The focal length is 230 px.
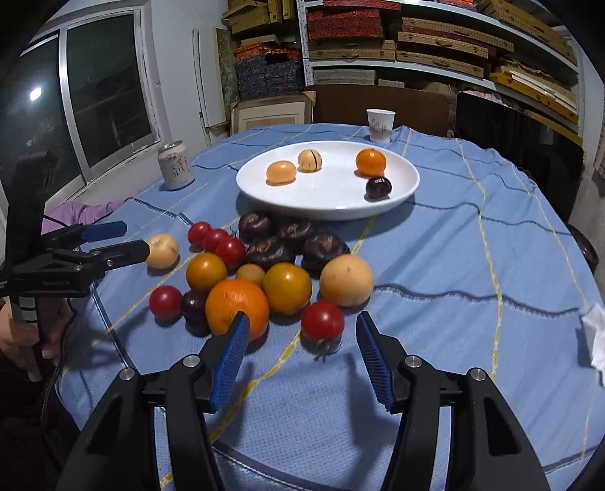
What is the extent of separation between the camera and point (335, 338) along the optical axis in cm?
14.2

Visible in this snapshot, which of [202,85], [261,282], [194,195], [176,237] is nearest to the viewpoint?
[261,282]

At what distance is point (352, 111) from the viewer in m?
1.192

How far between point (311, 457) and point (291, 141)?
24.52 inches

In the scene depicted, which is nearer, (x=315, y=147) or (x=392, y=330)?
(x=392, y=330)

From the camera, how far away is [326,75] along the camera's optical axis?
45.06 inches

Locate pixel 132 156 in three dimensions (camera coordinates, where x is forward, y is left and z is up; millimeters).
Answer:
(1015, 1025, 609)

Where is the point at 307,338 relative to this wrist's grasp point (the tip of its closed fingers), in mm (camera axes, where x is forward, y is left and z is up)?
(18, -2, -17)

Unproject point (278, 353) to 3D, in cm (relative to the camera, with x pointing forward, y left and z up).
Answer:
(15.1, 1.8, -6.6)

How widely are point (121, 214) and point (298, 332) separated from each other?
43.1cm

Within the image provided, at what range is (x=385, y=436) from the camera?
0.099 meters

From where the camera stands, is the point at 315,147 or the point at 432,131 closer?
the point at 315,147

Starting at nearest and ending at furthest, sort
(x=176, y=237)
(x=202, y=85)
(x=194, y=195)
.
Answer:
(x=176, y=237), (x=194, y=195), (x=202, y=85)

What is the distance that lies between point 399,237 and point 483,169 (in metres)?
0.390

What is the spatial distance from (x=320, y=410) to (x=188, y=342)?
113 millimetres

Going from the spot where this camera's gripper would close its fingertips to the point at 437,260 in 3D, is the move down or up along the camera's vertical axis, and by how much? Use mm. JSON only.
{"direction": "up", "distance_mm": 34}

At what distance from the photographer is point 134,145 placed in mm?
1024

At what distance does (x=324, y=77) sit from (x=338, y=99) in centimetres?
19.9

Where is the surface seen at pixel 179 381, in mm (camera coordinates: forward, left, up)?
(62, 42, -41)

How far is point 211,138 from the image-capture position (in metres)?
1.455

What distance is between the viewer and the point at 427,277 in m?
0.189

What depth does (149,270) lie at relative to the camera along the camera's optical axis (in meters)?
0.228

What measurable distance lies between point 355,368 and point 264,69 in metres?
1.863

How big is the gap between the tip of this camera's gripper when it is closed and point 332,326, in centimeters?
2.2

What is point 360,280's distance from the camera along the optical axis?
159 mm

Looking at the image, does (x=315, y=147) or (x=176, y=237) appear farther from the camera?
(x=315, y=147)

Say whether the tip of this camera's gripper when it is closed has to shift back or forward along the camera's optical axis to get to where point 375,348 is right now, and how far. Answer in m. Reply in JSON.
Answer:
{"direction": "back", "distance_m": 0.042}
